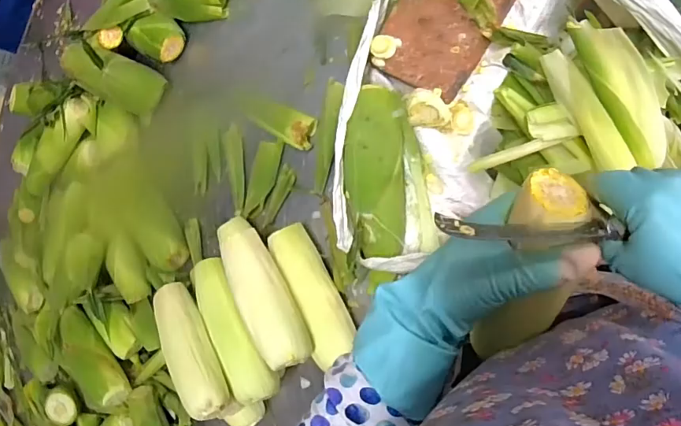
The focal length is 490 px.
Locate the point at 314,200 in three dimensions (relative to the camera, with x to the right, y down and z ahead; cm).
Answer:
(-3.5, -1.7, 64.6)

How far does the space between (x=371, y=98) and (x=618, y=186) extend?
30.9 cm

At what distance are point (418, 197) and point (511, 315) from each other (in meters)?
0.22

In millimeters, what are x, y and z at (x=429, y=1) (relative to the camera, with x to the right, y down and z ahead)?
(89, -244, 513)

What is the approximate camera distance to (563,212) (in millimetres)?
296

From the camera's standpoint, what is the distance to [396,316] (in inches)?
13.75

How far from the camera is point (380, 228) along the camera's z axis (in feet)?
1.73

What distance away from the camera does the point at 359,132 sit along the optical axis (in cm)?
53.0

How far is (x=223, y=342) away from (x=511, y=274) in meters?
0.39

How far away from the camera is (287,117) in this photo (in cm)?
63.0

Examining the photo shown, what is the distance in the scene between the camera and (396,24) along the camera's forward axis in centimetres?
52.8

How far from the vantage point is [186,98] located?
2.479 feet

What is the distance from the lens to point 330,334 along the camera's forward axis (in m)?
0.57

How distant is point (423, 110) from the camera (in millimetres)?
515

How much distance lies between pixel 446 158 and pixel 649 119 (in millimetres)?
248

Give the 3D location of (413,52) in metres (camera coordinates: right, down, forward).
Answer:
(0.074, -0.180, 0.517)
